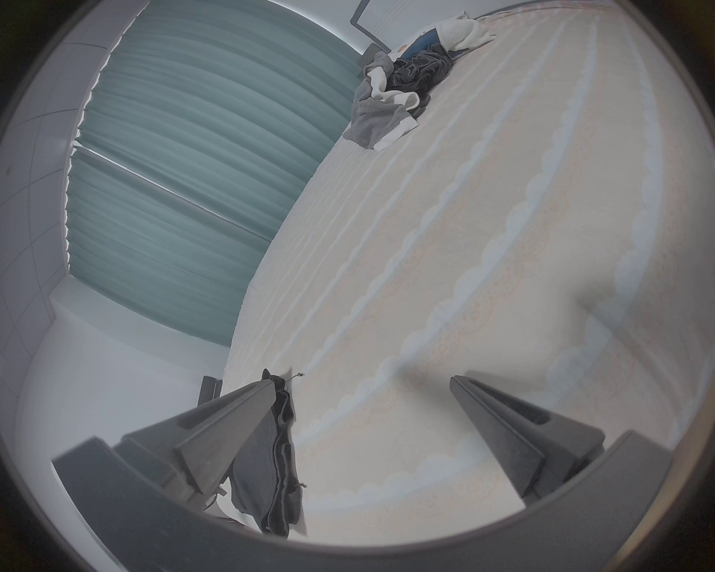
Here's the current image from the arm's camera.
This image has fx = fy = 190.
Tell me the distance from the viewpoint to the spot at (489, 371). Roughly is fine.
8 centimetres
depth of the spot at (502, 196)
Roughly is fine.
11 centimetres
checking depth order, the spot at (512, 242) or the spot at (301, 181) nearer the camera?
The spot at (512, 242)
Say how far the spot at (460, 194) is from the spot at (276, 145). Roughly is fine.
159 centimetres
Which is at less depth: the spot at (276, 145) or the spot at (460, 194)?
The spot at (460, 194)
Determine whether the spot at (186, 223) is located at a distance greater than 100 centimetres from the camera. Write 1 for yes and 0 for no.
1
